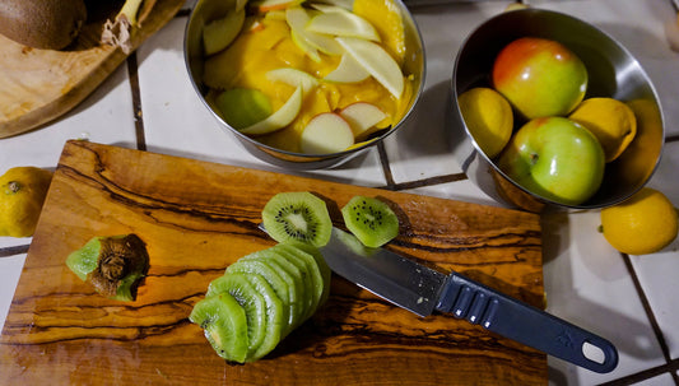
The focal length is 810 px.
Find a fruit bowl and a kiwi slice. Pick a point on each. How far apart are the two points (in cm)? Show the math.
Fruit bowl: pixel (603, 82), depth ≈ 64.0 cm
Kiwi slice: pixel (270, 317), depth ≈ 51.1 cm
Offset in the image plane ≈ 30.2 cm
Depth offset = 64.0 - 51.1 = 12.9 cm
Distance = √(offset in the image plane² + depth offset²) = √(30.2² + 12.9²) = 32.8 cm
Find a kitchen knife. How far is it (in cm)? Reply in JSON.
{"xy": [464, 302], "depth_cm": 55.6}
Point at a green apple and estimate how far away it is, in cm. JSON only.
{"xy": [554, 159], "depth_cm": 56.9}
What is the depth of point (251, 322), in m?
0.52
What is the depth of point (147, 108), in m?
0.62
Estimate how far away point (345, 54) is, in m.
0.60
